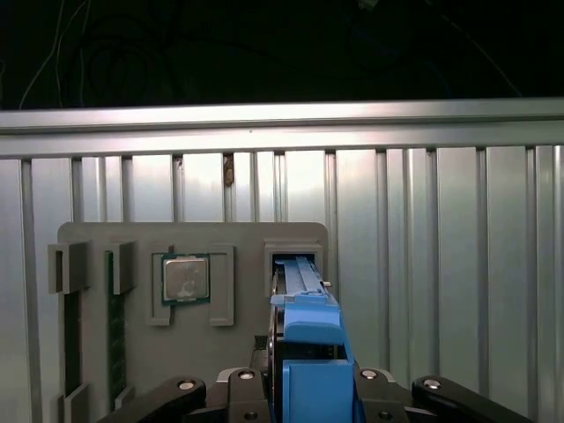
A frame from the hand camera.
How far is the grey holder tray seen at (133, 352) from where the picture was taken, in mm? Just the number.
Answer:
267
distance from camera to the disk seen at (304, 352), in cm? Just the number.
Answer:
11.3
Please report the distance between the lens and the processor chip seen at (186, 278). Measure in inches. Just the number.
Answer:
10.1
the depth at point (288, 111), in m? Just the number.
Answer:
0.272
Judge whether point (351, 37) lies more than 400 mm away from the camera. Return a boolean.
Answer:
true
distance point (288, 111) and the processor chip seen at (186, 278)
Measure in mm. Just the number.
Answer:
149
